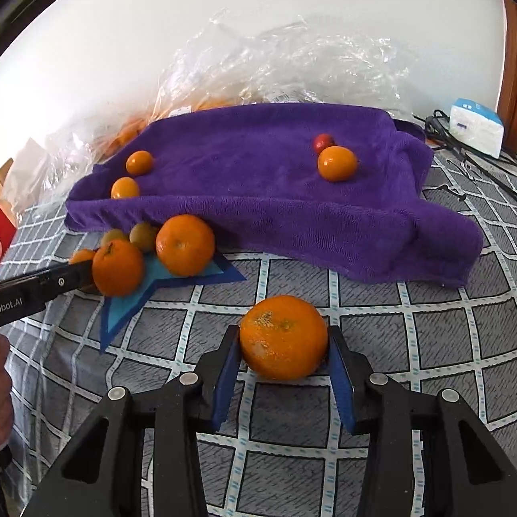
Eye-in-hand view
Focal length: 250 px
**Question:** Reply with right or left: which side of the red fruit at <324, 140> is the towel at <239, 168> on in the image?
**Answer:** left

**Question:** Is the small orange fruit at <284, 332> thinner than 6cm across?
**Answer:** Yes

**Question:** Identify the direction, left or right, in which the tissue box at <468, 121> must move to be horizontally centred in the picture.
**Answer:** left

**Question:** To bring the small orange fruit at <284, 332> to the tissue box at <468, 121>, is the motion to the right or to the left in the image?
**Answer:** right

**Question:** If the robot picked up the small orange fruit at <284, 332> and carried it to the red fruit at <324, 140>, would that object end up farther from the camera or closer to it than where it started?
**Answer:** farther

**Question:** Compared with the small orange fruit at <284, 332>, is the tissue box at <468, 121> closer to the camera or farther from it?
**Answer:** farther

